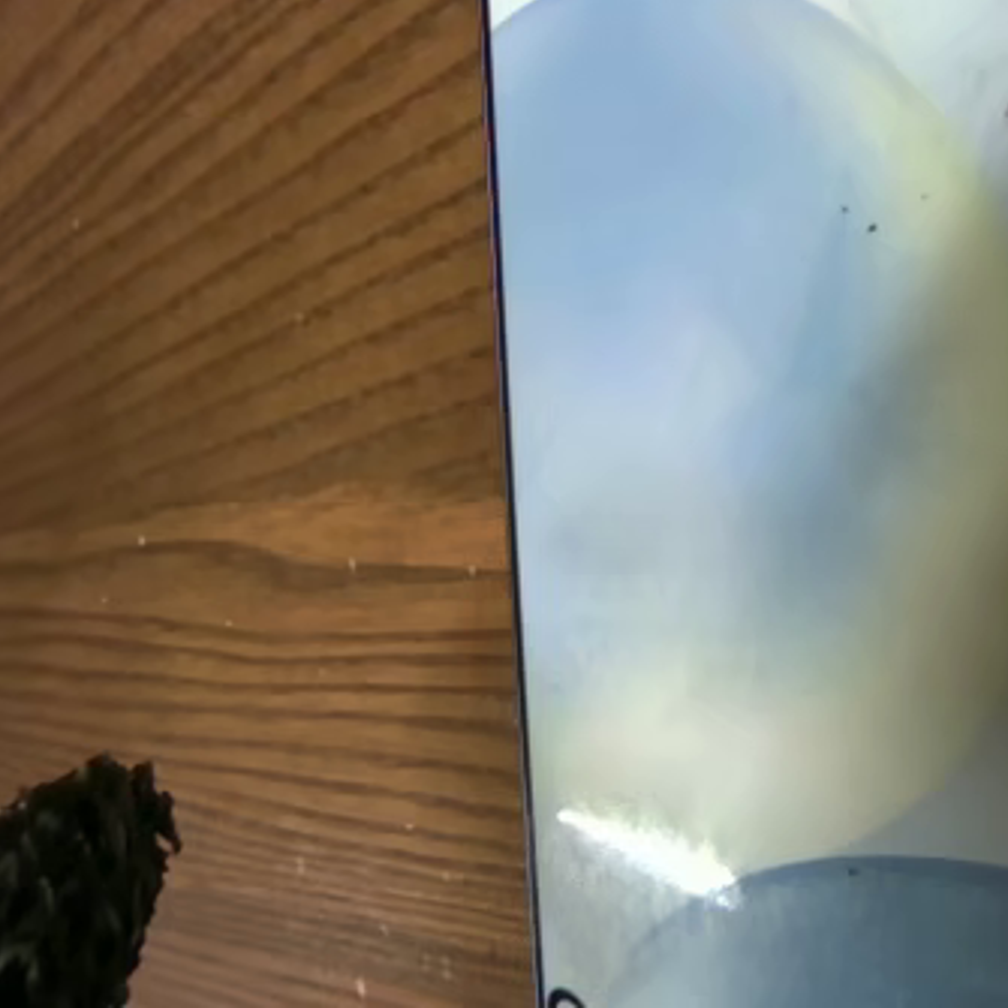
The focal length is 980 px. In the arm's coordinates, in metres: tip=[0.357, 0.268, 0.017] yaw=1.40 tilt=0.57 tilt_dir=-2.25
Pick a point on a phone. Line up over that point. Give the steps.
Phone: pixel (841, 121)
Going straight down, the gripper lands at: (716, 755)
Offset right in the image ≈ 0.012 m
Offset up in the image ≈ 0.067 m
Image right, in the arm's axes = (cos(yaw), sin(yaw)) = (cos(1.40), sin(1.40)) = (0.170, 0.985)
Image up, in the arm's axes = (-sin(yaw), cos(yaw)) = (-0.985, 0.170)
Move = offset right · image right + offset up · image up = 0.012 · (0.170, 0.985) + 0.067 · (-0.985, 0.170) = (-0.064, 0.023) m
Goal = tip + move = (0.357, 0.268) + (-0.064, 0.023) = (0.293, 0.291) m
Distance to move = √((-0.064)² + 0.023²) = 0.068 m
Lined up to begin with (within 0.02 m)? 0.068 ≥ 0.02, so no
